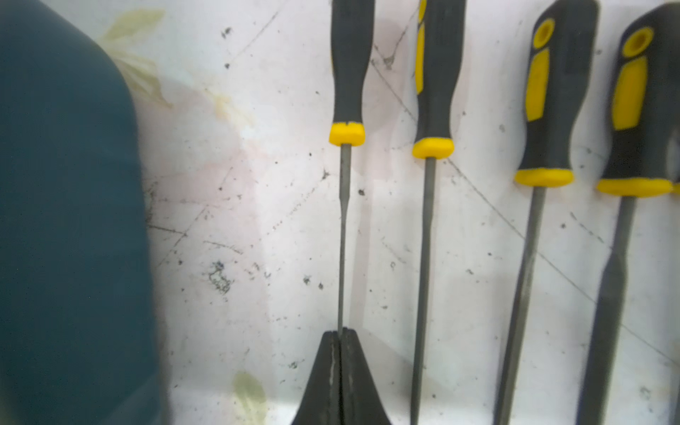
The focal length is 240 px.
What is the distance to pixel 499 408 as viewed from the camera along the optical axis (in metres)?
0.10

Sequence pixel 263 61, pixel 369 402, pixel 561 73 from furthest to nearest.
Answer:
pixel 263 61
pixel 561 73
pixel 369 402

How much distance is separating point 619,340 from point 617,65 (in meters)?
0.10

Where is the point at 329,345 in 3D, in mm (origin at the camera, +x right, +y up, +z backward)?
(-2, -45, -83)

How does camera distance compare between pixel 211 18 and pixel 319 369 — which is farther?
pixel 211 18

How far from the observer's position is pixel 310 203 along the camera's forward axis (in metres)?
0.10

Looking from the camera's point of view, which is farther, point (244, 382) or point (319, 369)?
point (244, 382)

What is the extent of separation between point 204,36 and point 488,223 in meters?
0.14

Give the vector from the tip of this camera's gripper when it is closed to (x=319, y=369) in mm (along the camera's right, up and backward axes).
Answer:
(-6, 5, 23)

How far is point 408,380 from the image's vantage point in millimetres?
101

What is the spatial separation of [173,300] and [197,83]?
0.298 feet

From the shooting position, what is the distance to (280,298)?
10.4 cm

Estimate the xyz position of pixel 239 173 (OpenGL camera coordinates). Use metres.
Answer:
(-0.043, 0.015, -0.105)

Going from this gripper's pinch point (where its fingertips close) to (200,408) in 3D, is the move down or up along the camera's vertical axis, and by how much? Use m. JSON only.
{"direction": "down", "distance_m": 0.032}

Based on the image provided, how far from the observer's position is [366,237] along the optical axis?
102 millimetres

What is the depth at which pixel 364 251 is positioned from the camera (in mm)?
102

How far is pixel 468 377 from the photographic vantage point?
3.91 inches

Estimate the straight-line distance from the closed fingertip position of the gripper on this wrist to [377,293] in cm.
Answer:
2.5

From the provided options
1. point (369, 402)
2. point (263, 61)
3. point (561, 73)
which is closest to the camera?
point (369, 402)

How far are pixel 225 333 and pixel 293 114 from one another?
0.309ft

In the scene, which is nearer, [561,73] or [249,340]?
[561,73]

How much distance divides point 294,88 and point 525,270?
11.6 cm

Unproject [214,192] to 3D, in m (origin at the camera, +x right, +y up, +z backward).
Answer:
(-0.054, 0.006, -0.105)

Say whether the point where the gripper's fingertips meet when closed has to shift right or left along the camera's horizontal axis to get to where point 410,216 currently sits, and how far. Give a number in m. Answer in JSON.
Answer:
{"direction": "right", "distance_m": 0.031}

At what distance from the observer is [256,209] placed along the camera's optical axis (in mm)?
104

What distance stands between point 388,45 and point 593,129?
0.09 metres

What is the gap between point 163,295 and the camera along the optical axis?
10.6 cm
